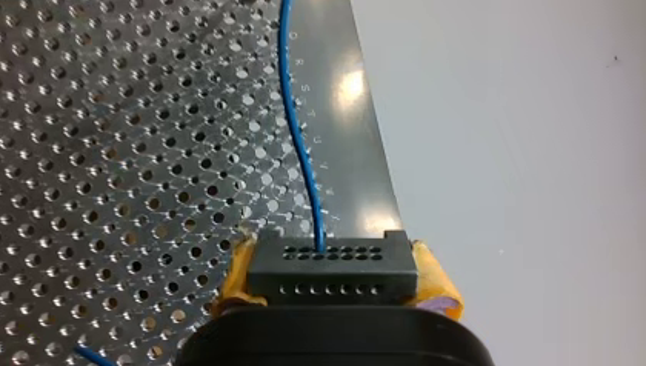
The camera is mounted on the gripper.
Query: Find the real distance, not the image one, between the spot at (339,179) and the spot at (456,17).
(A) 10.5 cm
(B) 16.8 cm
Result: B
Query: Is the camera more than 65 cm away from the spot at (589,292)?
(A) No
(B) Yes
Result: A
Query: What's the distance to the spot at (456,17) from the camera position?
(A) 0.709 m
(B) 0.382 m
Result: B
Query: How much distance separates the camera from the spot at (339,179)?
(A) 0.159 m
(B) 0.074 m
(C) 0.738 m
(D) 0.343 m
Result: D
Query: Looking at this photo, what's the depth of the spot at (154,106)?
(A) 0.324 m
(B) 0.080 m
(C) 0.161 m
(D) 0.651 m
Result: A
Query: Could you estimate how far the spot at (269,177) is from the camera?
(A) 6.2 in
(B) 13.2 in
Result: B
